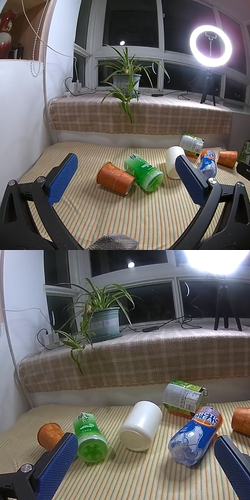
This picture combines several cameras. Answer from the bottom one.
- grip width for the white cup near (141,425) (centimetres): 7
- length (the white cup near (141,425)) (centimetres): 12
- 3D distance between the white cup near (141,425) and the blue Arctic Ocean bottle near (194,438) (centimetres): 11
